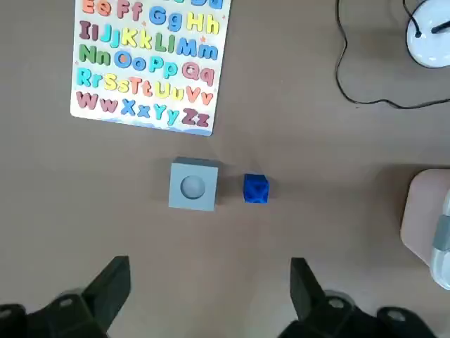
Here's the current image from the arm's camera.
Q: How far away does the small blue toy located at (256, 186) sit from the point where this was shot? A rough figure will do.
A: 542 millimetres.
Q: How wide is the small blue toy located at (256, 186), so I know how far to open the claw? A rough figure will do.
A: 51 millimetres.
